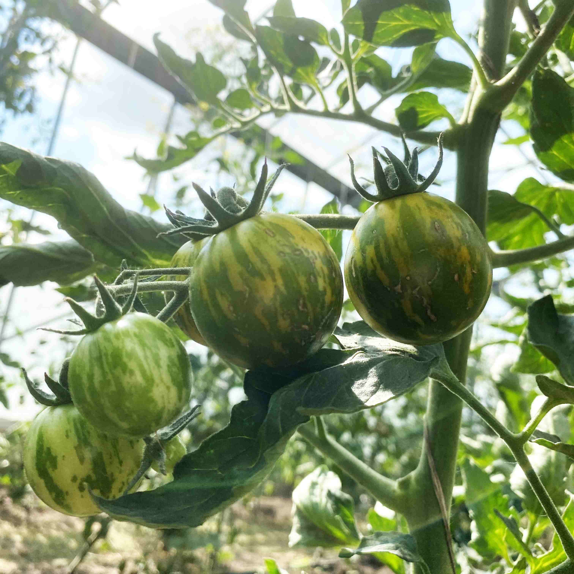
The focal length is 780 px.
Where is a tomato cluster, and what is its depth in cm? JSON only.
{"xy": [251, 318], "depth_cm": 24.7}
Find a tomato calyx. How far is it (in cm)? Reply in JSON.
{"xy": [222, 208], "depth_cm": 26.3}
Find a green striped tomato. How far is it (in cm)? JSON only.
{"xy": [266, 291], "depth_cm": 24.6}
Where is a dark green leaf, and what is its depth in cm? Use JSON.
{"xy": [278, 422], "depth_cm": 23.2}
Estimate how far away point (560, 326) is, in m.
0.334
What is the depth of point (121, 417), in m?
0.240
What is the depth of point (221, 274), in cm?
24.9
